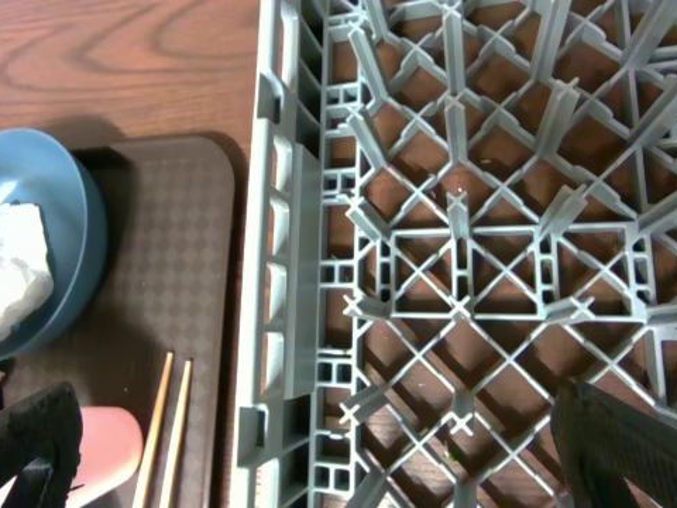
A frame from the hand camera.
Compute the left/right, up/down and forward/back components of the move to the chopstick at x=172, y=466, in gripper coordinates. 11.3 centimetres left, 22.0 centimetres down, 17.3 centimetres forward
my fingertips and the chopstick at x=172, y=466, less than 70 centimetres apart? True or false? true
